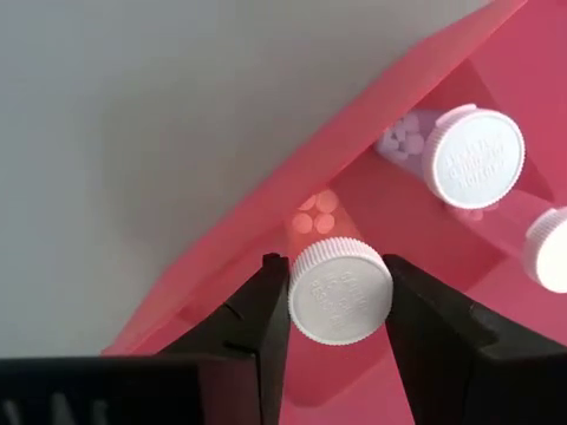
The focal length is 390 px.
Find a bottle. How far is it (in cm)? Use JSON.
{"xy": [458, 146], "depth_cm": 10.2}
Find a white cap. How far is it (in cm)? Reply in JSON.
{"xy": [340, 287], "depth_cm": 9.4}
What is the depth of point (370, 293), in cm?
9.5
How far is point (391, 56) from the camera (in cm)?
15.3
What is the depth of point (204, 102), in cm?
14.9
